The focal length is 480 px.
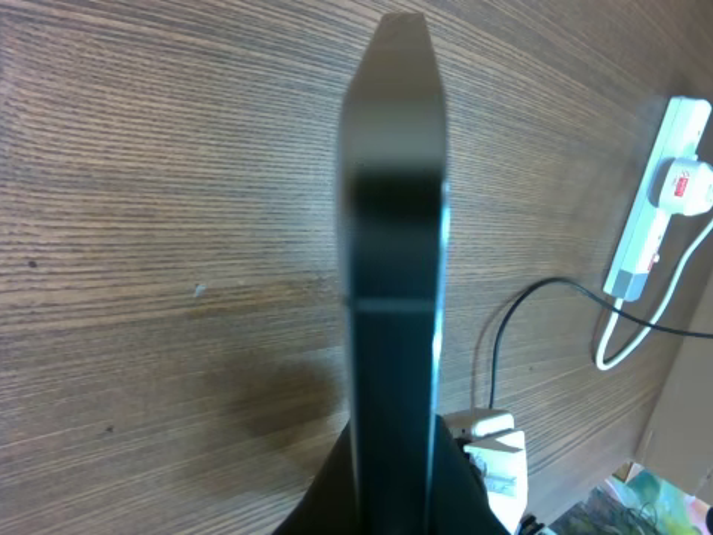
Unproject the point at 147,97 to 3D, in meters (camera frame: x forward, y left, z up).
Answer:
(0.178, 0.074, 0.061)

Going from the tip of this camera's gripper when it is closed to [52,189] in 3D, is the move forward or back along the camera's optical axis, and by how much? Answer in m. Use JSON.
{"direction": "forward", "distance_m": 0.077}

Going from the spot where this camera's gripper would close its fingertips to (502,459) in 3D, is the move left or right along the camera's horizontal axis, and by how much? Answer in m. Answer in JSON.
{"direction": "right", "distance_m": 0.068}

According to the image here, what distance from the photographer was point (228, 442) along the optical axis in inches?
10.00

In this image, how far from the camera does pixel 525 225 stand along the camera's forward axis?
354mm

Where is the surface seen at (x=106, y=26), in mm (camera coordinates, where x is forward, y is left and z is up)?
(164, 81, 79)

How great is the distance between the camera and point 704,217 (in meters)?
0.62

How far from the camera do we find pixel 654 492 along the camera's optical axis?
212.8 cm

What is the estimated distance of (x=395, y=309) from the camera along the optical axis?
49 millimetres

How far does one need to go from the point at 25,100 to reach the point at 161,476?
17.1 cm

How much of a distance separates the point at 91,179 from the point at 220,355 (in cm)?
9.6

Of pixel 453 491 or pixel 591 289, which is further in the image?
pixel 591 289

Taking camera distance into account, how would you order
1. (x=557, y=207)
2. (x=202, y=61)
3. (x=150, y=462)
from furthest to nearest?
(x=557, y=207) → (x=150, y=462) → (x=202, y=61)

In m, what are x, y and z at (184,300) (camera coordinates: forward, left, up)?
(0.213, 0.073, -0.014)

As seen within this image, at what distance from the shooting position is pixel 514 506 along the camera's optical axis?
0.25 metres

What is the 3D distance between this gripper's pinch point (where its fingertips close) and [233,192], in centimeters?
14.5

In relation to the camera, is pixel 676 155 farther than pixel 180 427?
Yes

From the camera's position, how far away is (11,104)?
15.7 cm

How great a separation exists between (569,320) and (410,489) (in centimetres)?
44.9

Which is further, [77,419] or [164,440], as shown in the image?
[164,440]

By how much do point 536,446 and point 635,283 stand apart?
0.21 metres

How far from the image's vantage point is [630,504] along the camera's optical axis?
2.20 meters

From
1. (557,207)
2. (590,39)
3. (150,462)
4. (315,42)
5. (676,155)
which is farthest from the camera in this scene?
(676,155)

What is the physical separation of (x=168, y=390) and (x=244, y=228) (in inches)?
3.17

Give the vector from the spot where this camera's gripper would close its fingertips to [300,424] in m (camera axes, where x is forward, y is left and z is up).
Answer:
(0.187, 0.039, -0.056)

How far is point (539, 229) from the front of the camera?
0.37 m

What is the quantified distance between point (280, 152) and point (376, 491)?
177mm
